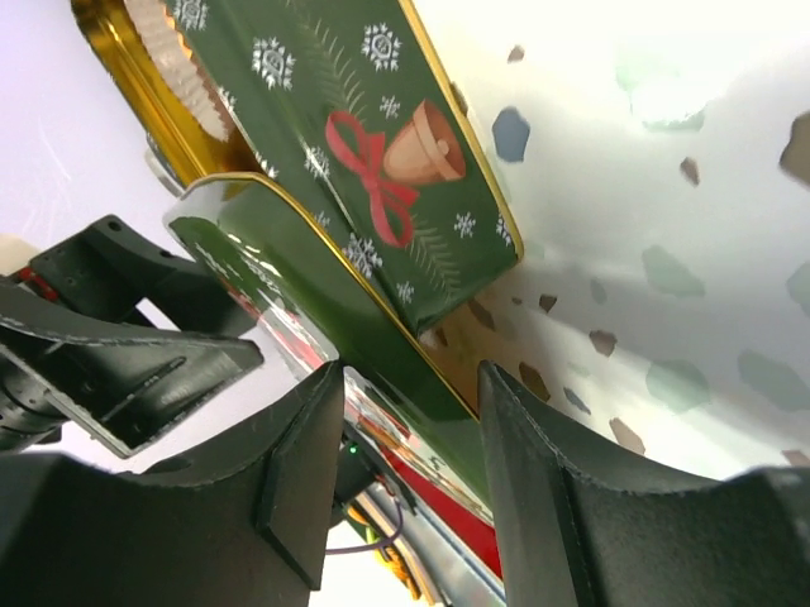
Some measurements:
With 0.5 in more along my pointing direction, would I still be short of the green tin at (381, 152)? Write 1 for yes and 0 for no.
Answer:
1
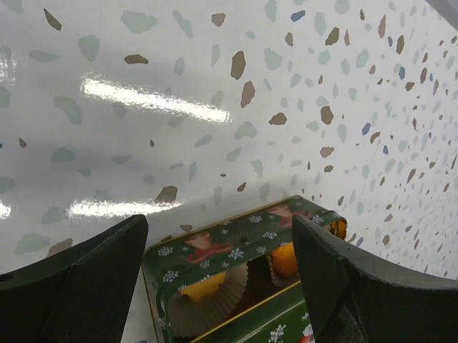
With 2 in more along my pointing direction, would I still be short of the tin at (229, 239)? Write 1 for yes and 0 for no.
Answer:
0
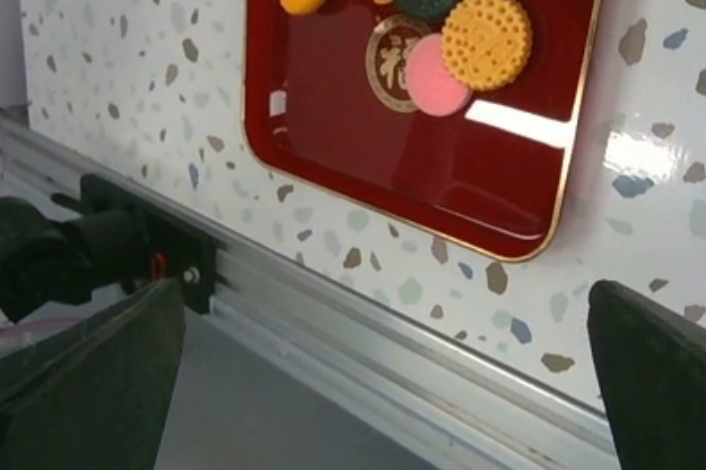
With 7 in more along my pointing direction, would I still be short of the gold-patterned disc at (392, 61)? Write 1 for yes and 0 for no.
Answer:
1
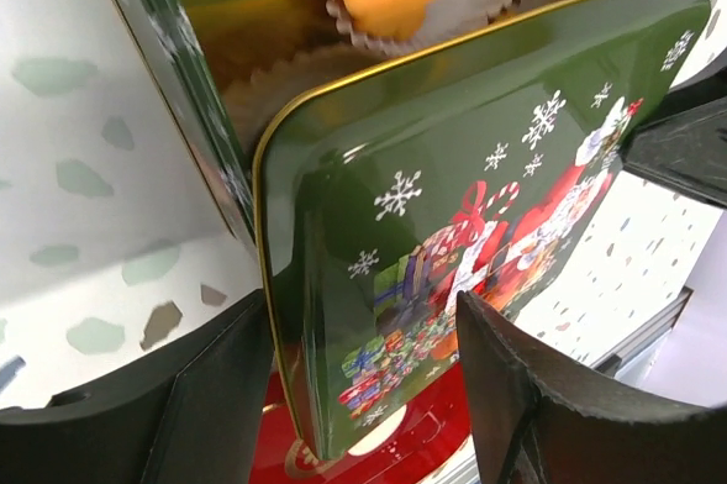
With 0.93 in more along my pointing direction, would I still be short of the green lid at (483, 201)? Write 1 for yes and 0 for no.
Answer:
0
